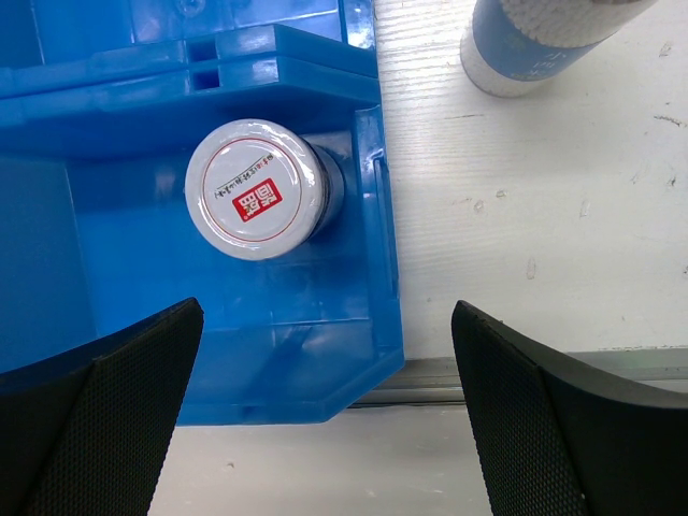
Pixel (14, 290) lies at roughly 24.6cm from the camera.
The distance between the lens and pixel (441, 251) is 27.5cm.
Looking through the camera, pixel (46, 196) is about 27.6cm away.
From the viewpoint of this photo, pixel (459, 134) is 26.2cm away.
Taking depth into account, pixel (615, 273) and pixel (595, 343) are 4.7cm apart.
The photo places pixel (359, 402) at a depth of 29.9cm.
A straight line from pixel (359, 402) to pixel (14, 290) would be 22.8cm long.
Pixel (595, 343) appears at a camera distance of 27.3cm.
